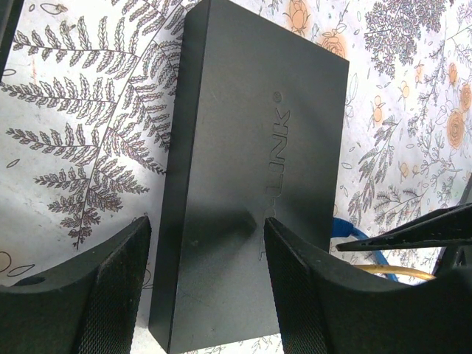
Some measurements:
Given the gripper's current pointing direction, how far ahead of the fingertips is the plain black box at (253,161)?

0.022 metres

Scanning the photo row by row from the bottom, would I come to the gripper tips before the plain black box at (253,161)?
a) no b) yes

b)

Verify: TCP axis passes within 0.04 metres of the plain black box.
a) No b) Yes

b)

